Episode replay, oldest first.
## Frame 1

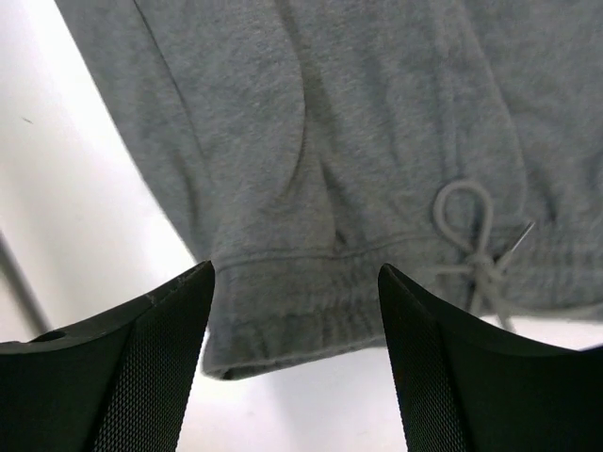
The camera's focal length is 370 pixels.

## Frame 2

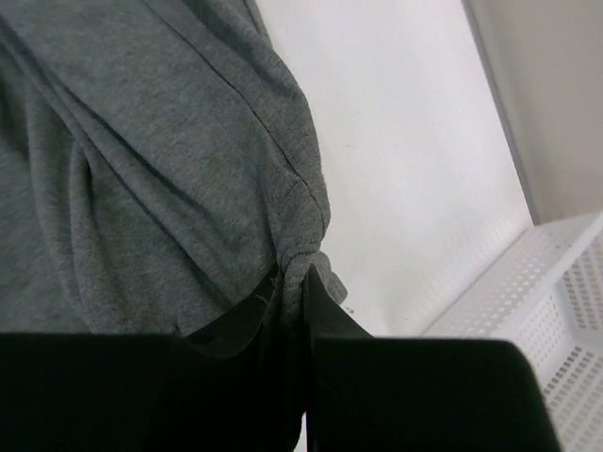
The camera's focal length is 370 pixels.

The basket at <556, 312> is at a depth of 50.8 cm.
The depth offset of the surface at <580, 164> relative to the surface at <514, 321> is 10.6 cm.
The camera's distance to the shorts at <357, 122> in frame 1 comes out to 22.4 cm.
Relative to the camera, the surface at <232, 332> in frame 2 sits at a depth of 7.9 cm.
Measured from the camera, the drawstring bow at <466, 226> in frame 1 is 22.5 cm away.
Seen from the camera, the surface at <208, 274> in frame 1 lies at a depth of 14.1 cm.
